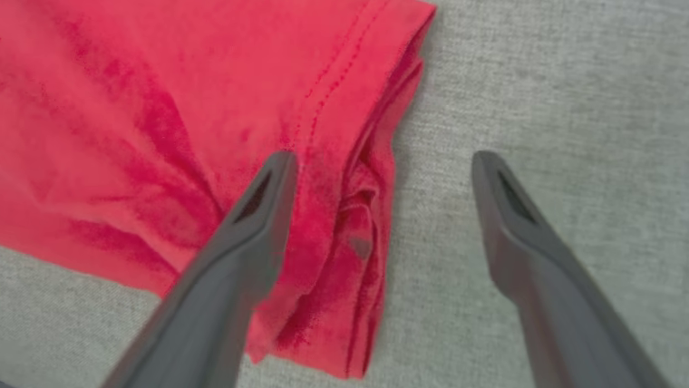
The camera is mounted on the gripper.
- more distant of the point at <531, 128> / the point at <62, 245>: the point at <62, 245>
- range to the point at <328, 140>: 124 millimeters
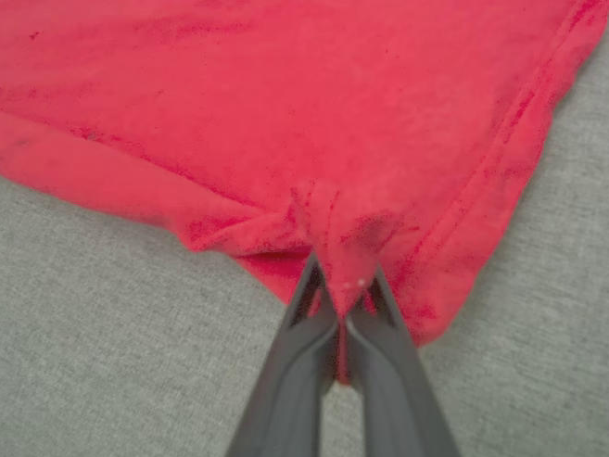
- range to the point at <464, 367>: 138 millimeters
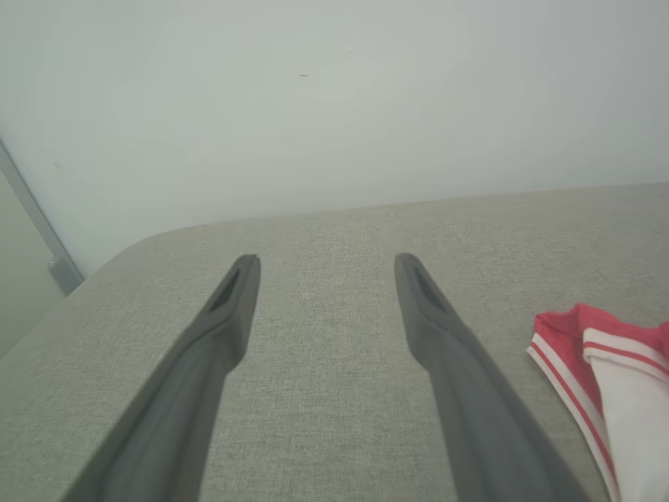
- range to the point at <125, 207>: 712 millimeters
